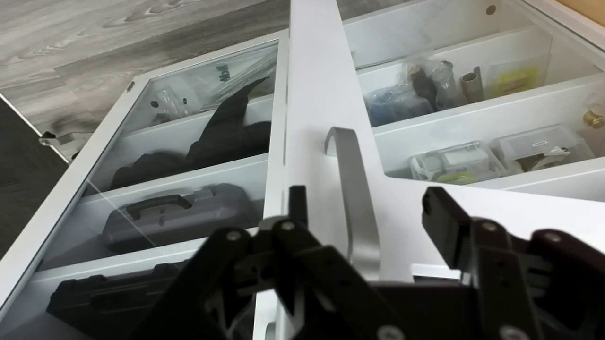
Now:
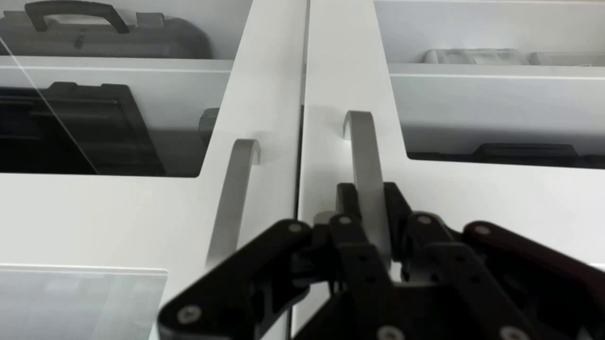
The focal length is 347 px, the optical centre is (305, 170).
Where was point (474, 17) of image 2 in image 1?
[435, 130]
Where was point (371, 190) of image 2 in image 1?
moved
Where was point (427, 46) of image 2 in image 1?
[409, 154]
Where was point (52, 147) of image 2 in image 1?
hidden
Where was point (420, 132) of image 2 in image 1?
hidden
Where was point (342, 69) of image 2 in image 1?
hidden
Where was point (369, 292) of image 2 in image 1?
on the gripper
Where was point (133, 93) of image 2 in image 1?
hidden
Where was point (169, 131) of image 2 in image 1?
hidden
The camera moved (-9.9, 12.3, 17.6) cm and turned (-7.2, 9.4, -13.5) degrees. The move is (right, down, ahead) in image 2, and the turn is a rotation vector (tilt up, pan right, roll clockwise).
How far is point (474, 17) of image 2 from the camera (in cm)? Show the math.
Match in image 1: (435, 130)
Lens distortion: small
Without the rotation = (435, 130) rotated by (7.2, -9.4, 13.5) degrees = (386, 113)
Shift in y = 113 − 17 = 96 px
Pixels from centre = 113 − 170 = -57 px
Depth = (focal length × move down − pixels from centre × move ahead) ÷ shift = (347 × 12.3 − (-57) × 17.6) ÷ 96 = (4268.1 − (-1003.2)) ÷ 96 = 5271.3 ÷ 96 = 54.9 cm
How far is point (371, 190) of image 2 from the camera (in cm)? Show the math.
Match in image 1: it moved, so can't triangulate
Depth by eye ≈ 16.2 cm
